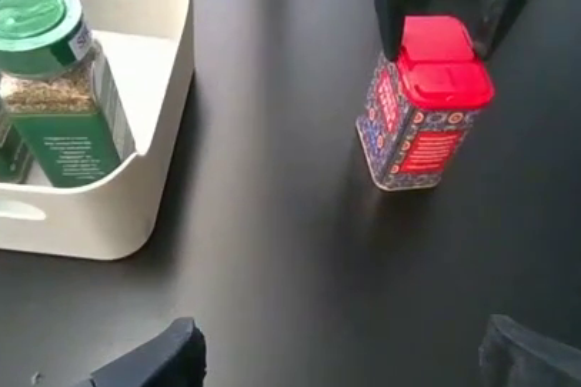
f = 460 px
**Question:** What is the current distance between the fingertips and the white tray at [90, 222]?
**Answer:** 15.8 cm

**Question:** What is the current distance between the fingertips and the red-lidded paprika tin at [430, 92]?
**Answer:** 17.1 cm

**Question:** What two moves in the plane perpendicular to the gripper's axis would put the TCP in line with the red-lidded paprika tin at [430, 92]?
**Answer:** 5.5 cm to the right; 5.7 cm up

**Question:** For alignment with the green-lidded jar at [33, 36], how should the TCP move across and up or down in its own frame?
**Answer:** 11.6 cm to the left; 7.8 cm up

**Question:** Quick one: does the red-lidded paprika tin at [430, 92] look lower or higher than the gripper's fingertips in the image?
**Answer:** higher

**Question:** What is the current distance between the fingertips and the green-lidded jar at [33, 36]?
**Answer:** 17.4 cm

